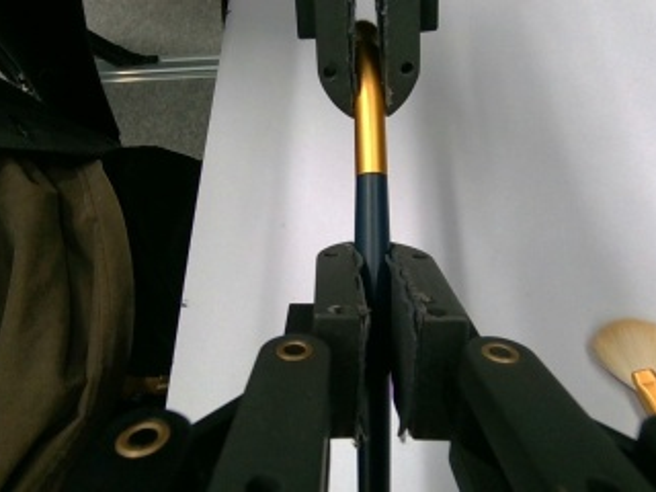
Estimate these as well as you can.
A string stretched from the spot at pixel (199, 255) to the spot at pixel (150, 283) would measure 0.13 meters.
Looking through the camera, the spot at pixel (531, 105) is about 0.24 meters away.
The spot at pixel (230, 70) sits 0.27 meters from the camera.
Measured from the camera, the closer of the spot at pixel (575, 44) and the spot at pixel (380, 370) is the spot at pixel (380, 370).
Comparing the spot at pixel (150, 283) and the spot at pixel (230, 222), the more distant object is the spot at pixel (150, 283).
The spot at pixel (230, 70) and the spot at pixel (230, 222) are 0.11 meters apart.
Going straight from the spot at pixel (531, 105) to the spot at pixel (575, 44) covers 0.06 meters.
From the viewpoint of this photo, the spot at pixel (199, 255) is 0.21 meters away.
